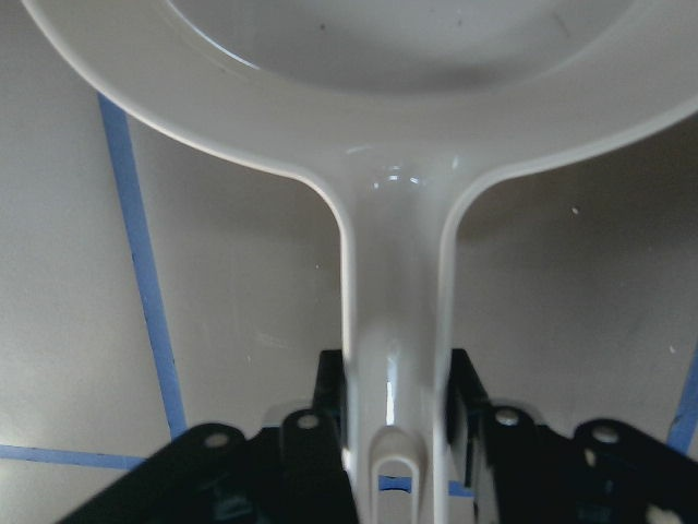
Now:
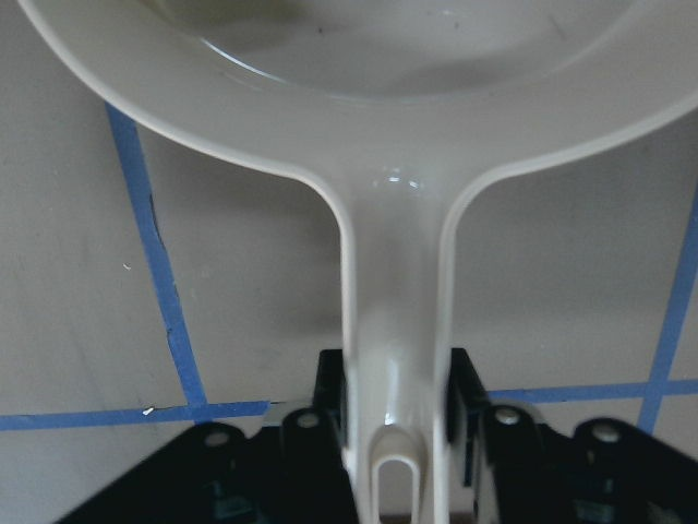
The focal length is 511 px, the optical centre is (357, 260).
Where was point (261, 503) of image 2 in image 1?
on the gripper
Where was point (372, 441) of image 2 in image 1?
moved
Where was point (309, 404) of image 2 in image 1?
on the gripper
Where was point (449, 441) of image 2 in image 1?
on the gripper
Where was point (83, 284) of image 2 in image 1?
[612, 362]
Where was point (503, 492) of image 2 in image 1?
on the gripper
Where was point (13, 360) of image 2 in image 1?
hidden
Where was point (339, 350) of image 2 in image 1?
on the gripper
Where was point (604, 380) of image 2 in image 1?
out of view
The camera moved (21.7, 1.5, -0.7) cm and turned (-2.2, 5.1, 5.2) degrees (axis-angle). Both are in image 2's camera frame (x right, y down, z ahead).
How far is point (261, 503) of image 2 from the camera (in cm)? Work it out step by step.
In image 1: it moves with the camera, so can't triangulate
Depth ≈ 10.4 cm
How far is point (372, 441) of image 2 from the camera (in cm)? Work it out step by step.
In image 1: it moved, so can't triangulate
Depth ≈ 15.7 cm
